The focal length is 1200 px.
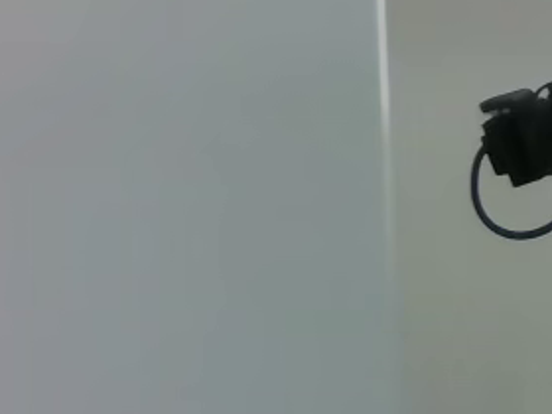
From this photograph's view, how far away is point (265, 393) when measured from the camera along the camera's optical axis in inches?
30.18

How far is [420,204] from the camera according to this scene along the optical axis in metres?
1.87

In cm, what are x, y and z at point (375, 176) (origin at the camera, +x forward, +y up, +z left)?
(80.0, 2.1, -6.6)

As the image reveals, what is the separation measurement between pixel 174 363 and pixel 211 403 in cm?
3.5

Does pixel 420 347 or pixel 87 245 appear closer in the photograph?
pixel 87 245

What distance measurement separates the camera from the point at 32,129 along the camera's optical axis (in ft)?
2.68

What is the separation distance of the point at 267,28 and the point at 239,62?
0.03m

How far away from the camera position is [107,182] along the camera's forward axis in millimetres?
805

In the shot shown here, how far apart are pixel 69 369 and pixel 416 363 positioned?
109.3 cm

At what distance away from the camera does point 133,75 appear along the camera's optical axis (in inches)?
32.37

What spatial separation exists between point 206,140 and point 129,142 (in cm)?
5.1

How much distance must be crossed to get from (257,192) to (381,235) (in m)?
0.09

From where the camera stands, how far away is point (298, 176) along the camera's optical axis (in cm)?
80.1

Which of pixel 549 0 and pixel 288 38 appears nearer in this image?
pixel 288 38

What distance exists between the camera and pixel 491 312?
71.79 inches

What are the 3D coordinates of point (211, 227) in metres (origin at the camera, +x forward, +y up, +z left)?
(0.795, -0.014, 0.042)

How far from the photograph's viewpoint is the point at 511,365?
179.9 centimetres

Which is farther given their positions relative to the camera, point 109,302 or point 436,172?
point 436,172

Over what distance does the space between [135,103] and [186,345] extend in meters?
0.17

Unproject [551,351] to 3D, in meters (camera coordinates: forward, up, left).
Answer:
(1.803, -0.221, -0.419)

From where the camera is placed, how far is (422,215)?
186.5 cm
